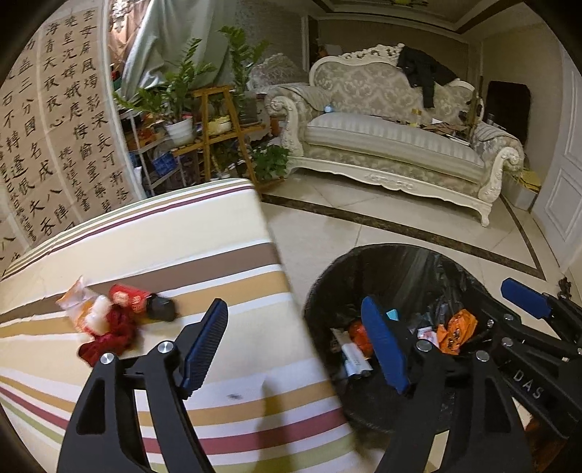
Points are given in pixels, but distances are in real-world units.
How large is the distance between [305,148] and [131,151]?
1135 millimetres

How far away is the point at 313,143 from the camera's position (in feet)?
4.606

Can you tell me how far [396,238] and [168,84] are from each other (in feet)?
5.015

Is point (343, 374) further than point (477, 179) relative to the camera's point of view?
No

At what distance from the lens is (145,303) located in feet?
0.470

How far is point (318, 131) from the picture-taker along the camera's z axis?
131.7 cm

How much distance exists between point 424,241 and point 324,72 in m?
1.673

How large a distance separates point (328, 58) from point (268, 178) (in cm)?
143.4

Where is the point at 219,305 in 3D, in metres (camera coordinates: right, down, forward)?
(-0.036, 0.029, 0.102)

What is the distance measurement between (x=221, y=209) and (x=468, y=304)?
0.378 metres

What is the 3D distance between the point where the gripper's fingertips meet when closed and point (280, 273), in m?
0.062

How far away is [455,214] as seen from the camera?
4.218ft

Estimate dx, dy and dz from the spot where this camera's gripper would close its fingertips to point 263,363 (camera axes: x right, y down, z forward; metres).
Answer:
(-0.020, 0.043, 0.001)

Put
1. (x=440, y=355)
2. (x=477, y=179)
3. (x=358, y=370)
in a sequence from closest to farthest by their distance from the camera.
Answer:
(x=440, y=355) → (x=358, y=370) → (x=477, y=179)

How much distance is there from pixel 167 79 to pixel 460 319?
1398mm

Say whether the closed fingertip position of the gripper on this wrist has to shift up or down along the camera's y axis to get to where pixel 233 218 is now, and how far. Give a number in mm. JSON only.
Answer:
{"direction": "up", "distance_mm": 66}

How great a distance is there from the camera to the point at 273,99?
4.272 feet

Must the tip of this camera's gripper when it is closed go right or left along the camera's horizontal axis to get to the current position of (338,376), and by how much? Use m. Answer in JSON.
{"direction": "right", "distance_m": 0.055}

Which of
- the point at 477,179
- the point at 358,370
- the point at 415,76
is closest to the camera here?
the point at 358,370

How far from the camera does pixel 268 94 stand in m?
1.310

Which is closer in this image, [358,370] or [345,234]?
[358,370]

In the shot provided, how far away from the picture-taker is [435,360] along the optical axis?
60 mm

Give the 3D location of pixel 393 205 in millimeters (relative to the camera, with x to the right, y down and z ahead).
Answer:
(663, -266, 1366)

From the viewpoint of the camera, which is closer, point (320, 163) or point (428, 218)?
point (428, 218)

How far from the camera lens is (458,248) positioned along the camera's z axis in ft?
3.460

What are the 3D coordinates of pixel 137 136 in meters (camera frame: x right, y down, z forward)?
(-0.864, -0.595, 0.896)

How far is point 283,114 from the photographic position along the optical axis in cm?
136.0
